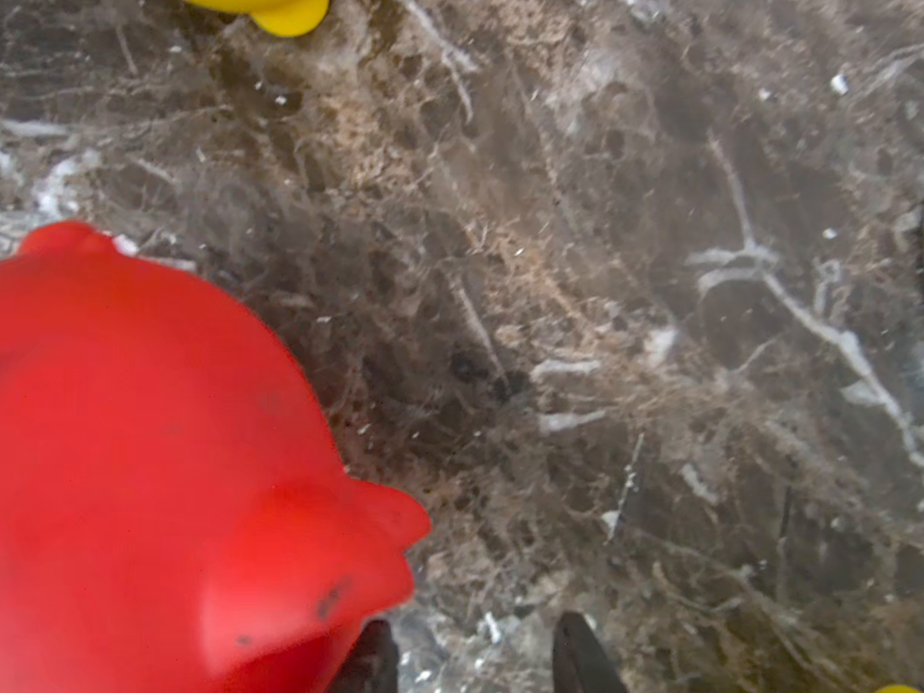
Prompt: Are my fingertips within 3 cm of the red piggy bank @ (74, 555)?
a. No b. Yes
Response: a

